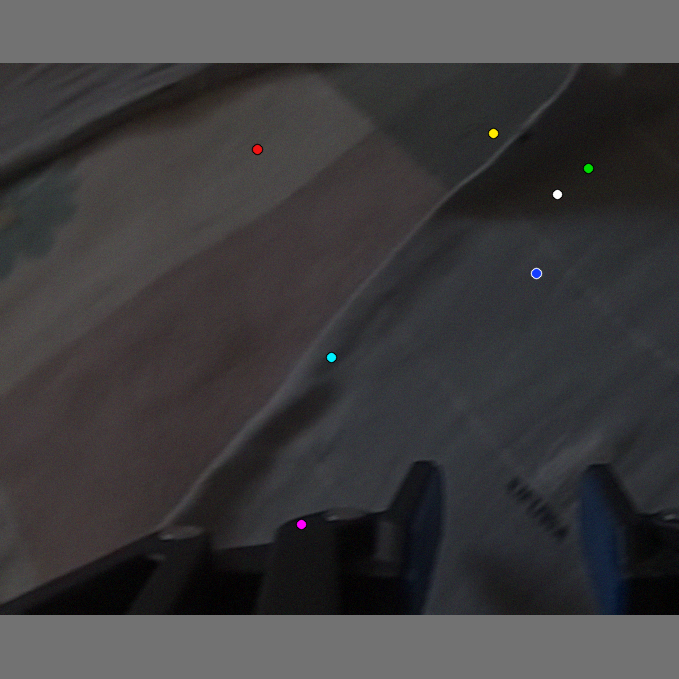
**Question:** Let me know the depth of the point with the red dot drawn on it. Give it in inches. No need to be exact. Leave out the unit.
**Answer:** 11

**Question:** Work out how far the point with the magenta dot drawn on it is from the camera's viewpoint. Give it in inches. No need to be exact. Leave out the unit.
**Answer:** 4

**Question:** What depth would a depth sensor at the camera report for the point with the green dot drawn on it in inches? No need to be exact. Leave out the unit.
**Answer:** 9

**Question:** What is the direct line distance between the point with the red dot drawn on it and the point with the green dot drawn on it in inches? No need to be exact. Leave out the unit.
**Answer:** 5

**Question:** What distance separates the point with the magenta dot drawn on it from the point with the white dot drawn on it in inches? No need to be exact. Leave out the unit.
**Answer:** 6

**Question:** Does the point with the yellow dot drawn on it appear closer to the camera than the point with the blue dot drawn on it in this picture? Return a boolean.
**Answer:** false

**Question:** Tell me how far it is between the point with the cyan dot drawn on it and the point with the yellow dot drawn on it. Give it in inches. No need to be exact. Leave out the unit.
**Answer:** 4

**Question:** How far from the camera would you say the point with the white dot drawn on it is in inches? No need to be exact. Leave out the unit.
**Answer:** 9

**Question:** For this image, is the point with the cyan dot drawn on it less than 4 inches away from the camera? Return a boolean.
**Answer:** false

